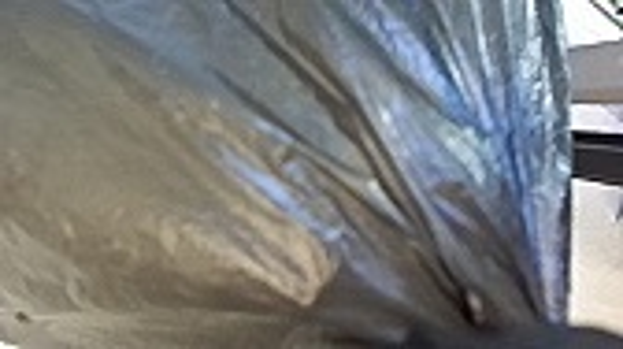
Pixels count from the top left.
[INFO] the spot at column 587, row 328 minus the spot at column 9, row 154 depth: -45 mm.
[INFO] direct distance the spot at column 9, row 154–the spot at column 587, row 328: 190 mm.
